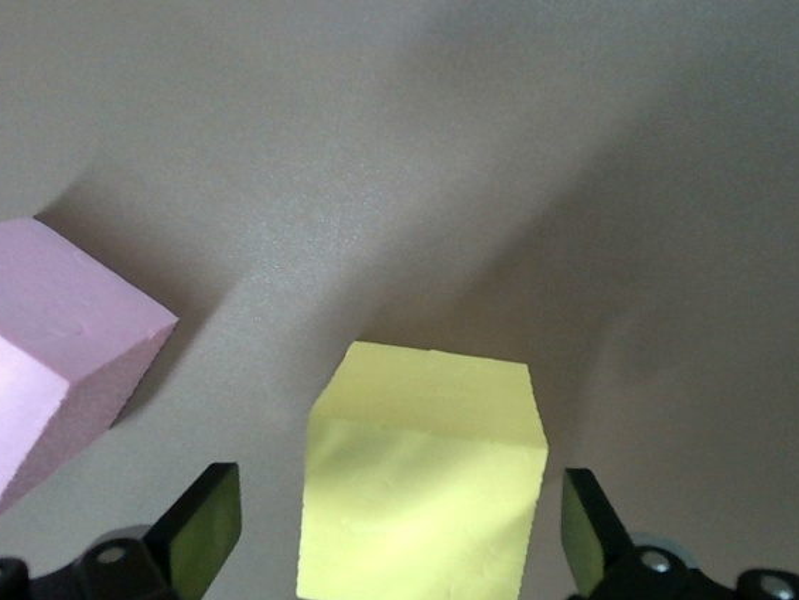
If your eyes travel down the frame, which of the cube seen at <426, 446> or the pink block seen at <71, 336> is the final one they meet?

the cube

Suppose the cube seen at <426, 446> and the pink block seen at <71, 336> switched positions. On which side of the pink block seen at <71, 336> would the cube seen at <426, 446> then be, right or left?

left

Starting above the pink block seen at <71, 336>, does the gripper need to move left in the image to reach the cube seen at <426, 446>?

no

